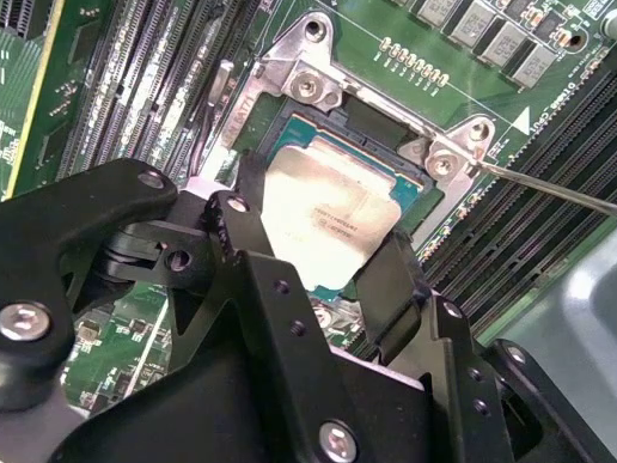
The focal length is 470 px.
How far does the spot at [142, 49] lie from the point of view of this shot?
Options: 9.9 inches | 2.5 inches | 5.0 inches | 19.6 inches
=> 5.0 inches
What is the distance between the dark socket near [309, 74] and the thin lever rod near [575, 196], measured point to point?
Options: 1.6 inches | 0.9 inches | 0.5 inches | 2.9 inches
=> 2.9 inches
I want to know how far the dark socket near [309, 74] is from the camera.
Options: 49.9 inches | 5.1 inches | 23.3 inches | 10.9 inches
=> 5.1 inches
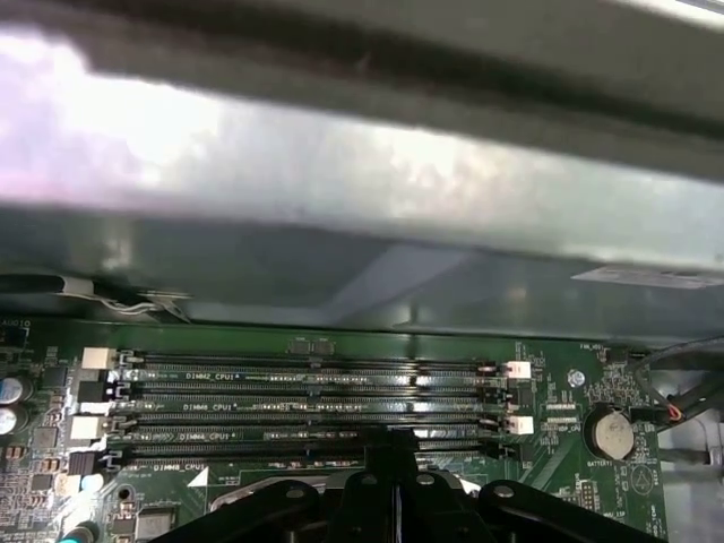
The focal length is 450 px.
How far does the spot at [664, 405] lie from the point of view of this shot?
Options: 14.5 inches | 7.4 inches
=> 7.4 inches
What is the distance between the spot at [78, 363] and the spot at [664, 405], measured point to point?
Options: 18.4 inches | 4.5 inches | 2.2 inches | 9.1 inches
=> 9.1 inches
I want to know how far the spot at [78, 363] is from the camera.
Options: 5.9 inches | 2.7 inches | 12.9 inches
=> 5.9 inches
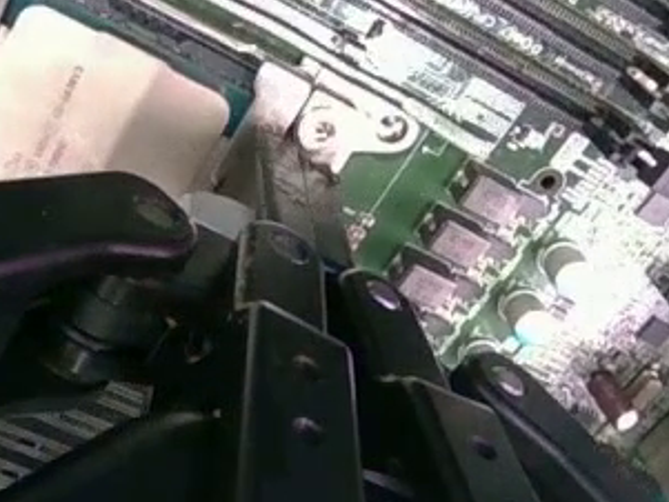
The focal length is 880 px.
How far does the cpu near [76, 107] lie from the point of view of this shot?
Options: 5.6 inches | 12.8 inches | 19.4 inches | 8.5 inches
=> 5.6 inches
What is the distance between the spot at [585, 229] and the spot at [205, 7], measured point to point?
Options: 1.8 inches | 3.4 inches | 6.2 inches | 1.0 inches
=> 3.4 inches
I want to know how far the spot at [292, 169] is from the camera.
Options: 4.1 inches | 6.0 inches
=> 6.0 inches
